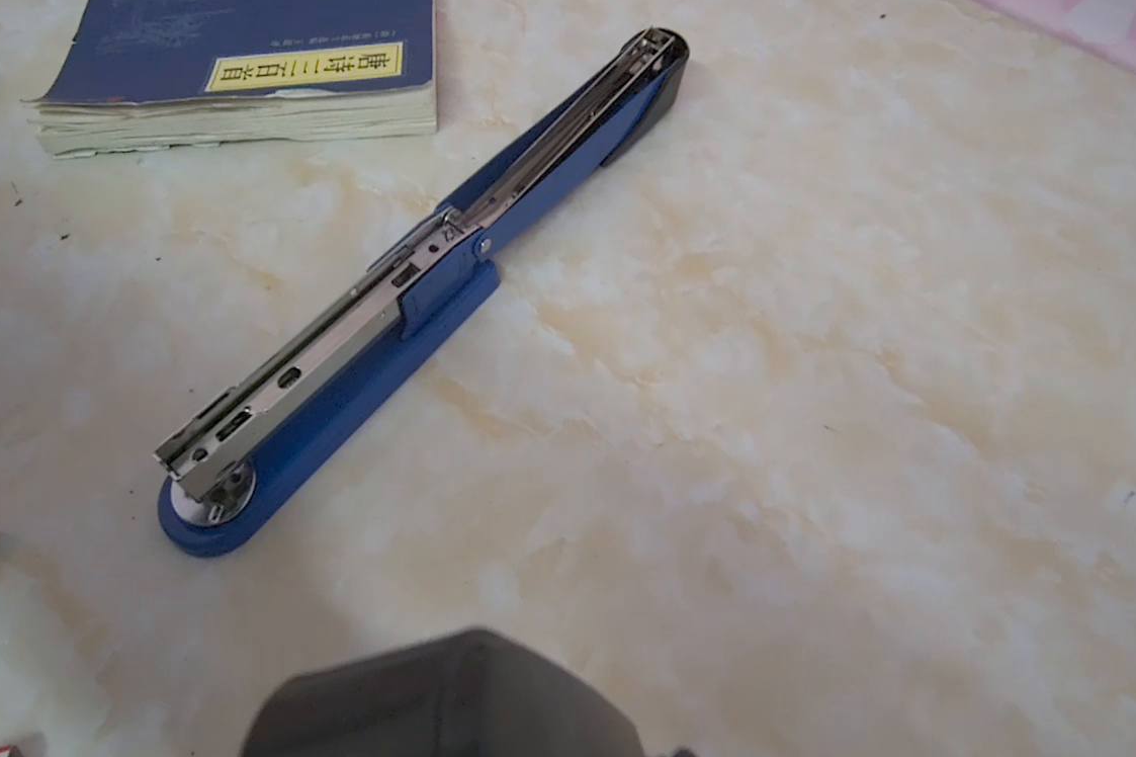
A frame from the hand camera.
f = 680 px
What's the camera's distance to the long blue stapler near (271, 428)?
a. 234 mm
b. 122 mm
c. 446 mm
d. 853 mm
a
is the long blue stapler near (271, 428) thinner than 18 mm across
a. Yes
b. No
b
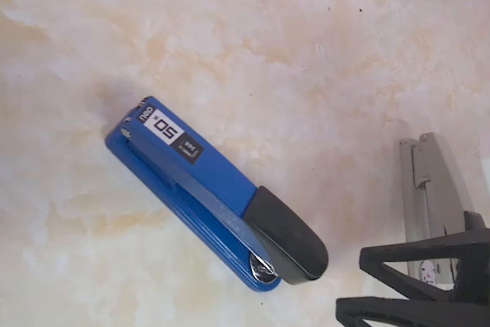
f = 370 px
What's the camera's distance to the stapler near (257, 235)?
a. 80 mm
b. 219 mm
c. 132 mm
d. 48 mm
b
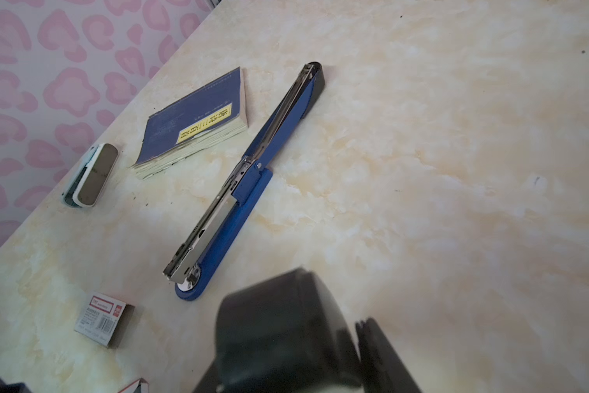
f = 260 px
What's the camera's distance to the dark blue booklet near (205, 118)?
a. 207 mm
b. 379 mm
b
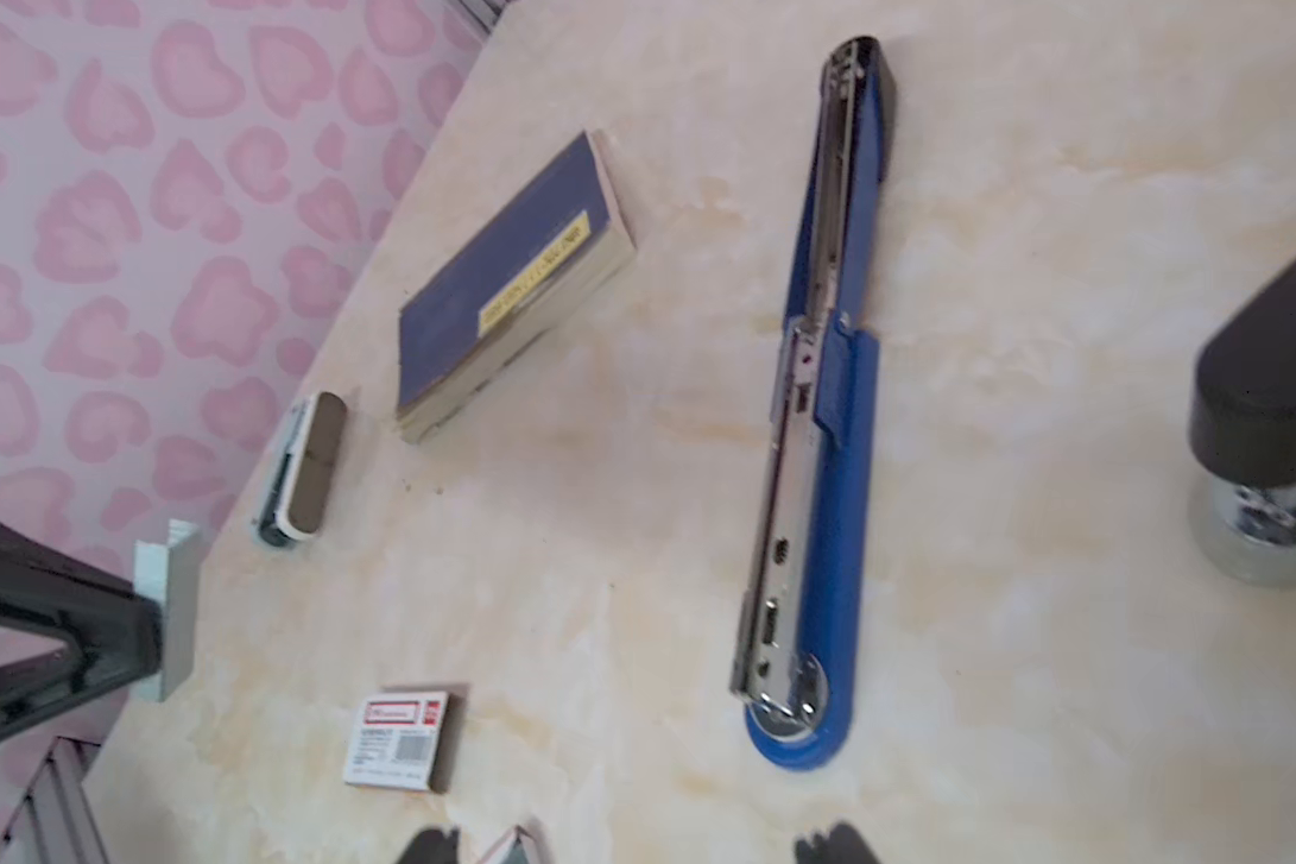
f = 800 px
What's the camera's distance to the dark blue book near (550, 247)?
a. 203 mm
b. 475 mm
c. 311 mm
b
